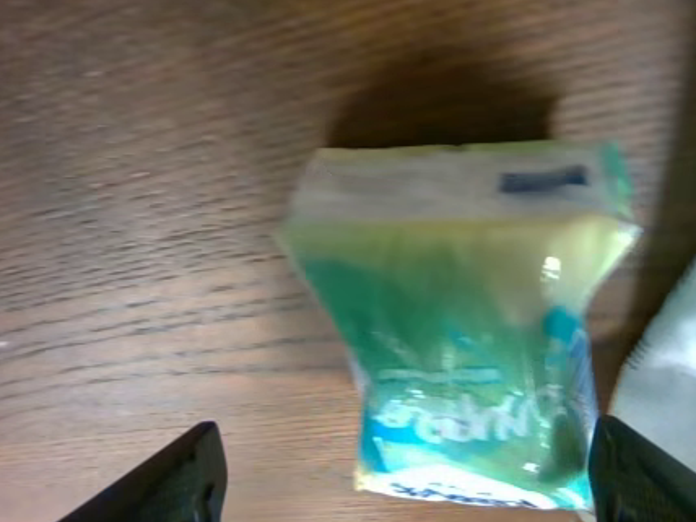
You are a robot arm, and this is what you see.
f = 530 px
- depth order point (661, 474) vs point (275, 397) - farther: Point (275, 397)
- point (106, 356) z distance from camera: 142 mm
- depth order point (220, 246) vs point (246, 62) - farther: Point (220, 246)
